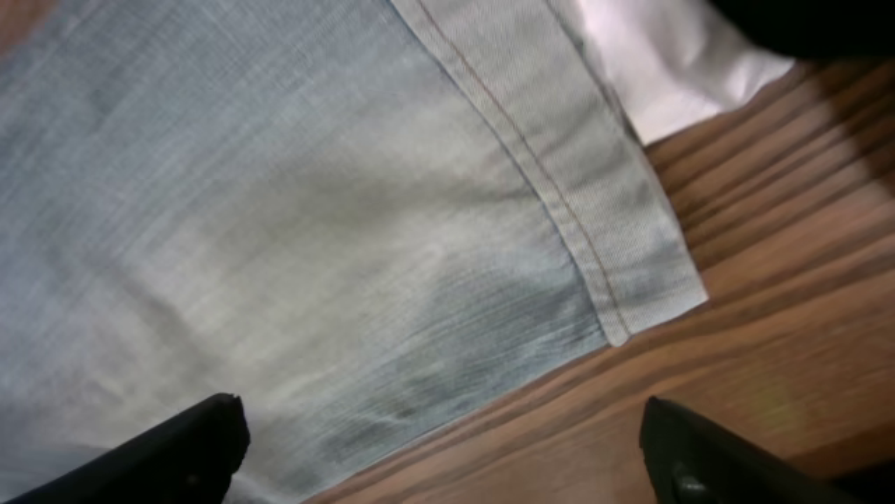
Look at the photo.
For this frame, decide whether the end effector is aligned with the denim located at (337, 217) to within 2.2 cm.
No

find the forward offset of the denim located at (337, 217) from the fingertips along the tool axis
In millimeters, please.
About 90 mm along the axis.

